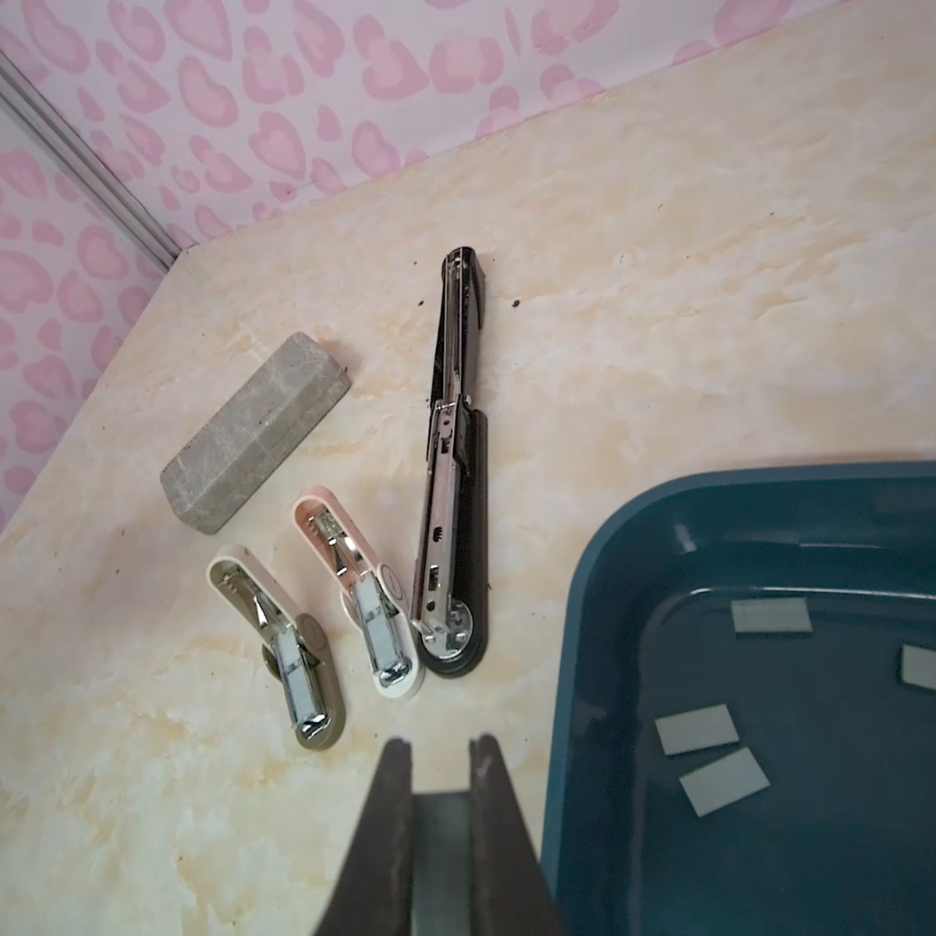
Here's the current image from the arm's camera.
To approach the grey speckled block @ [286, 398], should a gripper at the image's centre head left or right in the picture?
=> left
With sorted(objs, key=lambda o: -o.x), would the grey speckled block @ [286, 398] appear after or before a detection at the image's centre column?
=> after
